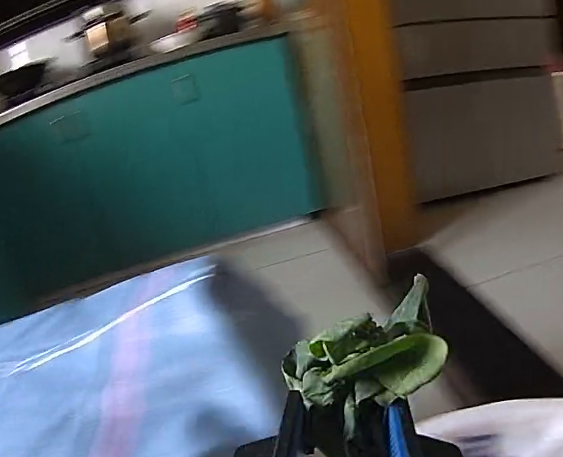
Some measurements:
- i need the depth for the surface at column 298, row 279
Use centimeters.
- It's about 151.2 cm away.
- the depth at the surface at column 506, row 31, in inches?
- Depth: 61.9 in.
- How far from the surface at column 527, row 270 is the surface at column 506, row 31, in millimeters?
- Estimated: 974 mm.
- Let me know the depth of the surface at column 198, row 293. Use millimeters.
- That's 363 mm.
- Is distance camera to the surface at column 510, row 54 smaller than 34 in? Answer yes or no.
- No
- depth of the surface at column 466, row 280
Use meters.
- About 1.262 m.
